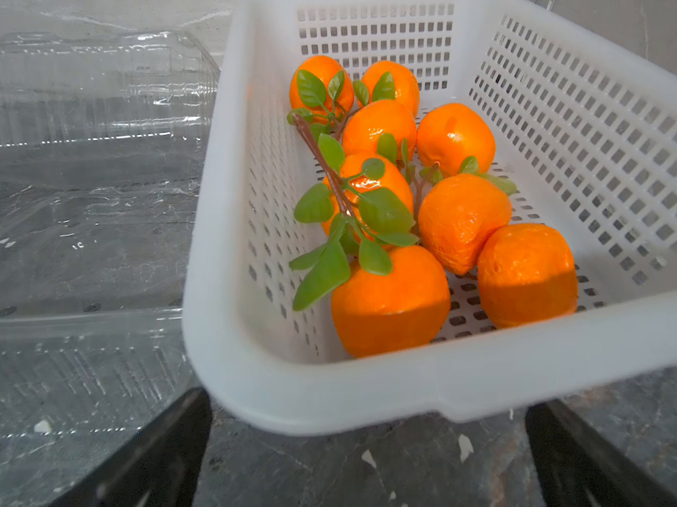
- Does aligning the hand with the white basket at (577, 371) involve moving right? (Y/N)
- Y
